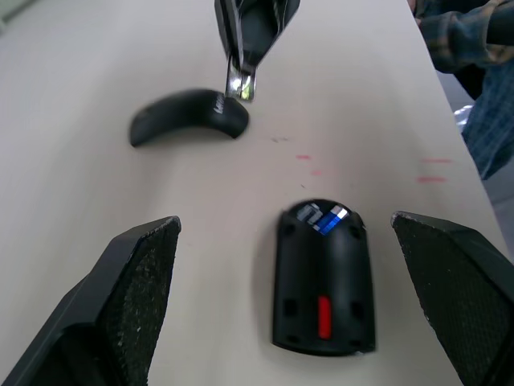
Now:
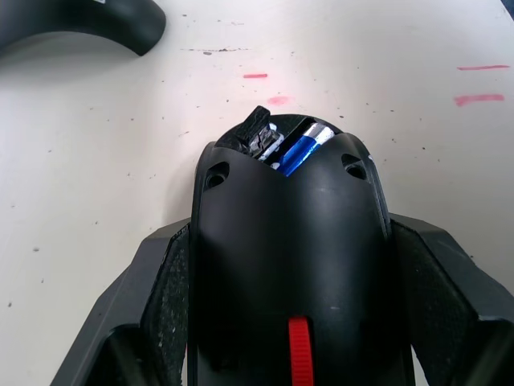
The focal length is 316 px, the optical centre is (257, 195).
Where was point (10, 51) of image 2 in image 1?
[158, 131]
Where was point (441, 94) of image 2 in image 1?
[409, 175]
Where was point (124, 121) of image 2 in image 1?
[228, 179]
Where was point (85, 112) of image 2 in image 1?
[205, 172]
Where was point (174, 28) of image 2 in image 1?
[254, 122]
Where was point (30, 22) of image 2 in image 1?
[178, 120]
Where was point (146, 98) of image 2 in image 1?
[239, 166]
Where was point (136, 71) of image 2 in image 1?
[233, 148]
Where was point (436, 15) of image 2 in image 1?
[413, 124]
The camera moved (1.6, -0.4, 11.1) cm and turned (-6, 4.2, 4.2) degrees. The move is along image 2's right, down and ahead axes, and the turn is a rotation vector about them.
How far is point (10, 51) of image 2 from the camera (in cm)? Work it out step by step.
Same point in image 1: (158, 131)
Lens distortion: too large to triangulate
Estimated depth ≈ 16.9 cm
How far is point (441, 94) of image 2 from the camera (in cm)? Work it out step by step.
Same point in image 1: (409, 175)
Lens distortion: small
Without the rotation = (409, 175) rotated by (6, -4.2, -4.2) degrees = (380, 133)
Parallax in x = 380 - 441 = -61 px
Pixels from centre = 380 - 257 = 123 px
Depth = (focal length × move right - pixels from centre × move ahead) / parallax = (316 × 1.6 - 123 × 11.1) / (-61) = (505.6 - 1365.3) / (-61) = -859.7 / (-61) = 14.1 cm
